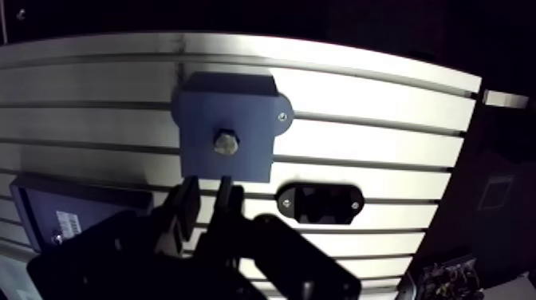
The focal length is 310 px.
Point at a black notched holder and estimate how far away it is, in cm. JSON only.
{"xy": [319, 203], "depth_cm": 32.9}
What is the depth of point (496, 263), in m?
1.930
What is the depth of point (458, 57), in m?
1.165
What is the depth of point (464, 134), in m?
0.318
